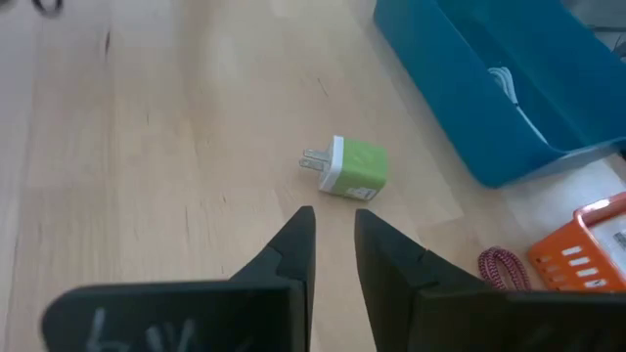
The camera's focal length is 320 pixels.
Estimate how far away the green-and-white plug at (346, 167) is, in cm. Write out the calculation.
Actual size ≈ 5.8 cm
Endpoints: (302, 156), (387, 177)
Apparent size = √((387 - 302)² + (177 - 156)²) = 88 px
Distance = focal length × actual size / apparent size = 320 × 5.8 / 88 = 21.1 cm
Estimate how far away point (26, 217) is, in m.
0.171
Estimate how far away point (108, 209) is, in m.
0.184
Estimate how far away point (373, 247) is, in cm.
8.2
